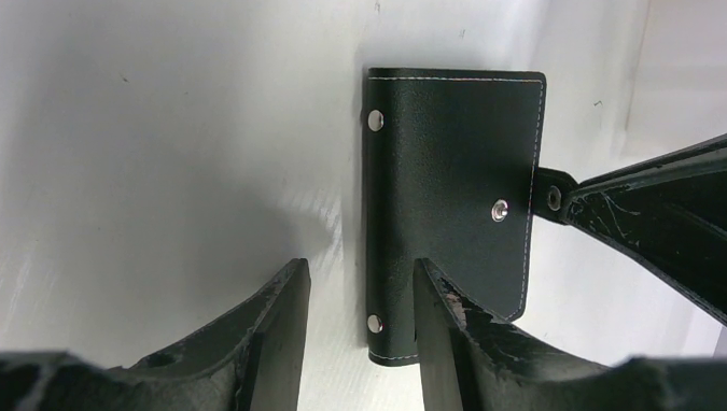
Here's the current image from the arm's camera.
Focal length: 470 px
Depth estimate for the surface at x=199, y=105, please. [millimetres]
Estimated at 124 mm.
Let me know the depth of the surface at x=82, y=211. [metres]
0.111 m from the camera.
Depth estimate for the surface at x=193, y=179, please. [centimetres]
It's about 12.7 cm away.
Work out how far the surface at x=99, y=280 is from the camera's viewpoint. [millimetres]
116 mm, roughly.
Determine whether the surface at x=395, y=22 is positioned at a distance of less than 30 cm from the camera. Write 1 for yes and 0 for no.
1
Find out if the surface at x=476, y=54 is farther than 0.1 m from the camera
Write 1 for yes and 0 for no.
1
